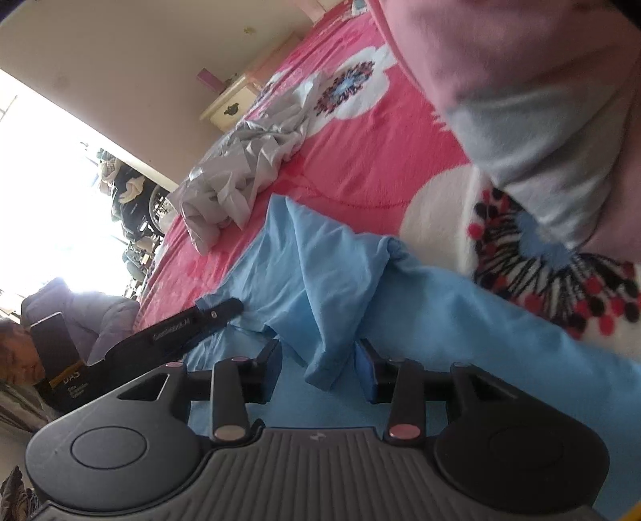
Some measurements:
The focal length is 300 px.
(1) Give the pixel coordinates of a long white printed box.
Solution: Not in frame
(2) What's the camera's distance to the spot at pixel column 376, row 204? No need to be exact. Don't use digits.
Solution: Two hundred thirty-two millimetres
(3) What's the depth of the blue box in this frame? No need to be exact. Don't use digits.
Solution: Not in frame
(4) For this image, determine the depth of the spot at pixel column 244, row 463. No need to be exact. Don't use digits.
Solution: Forty-seven millimetres
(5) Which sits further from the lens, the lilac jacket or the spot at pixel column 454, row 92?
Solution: The lilac jacket
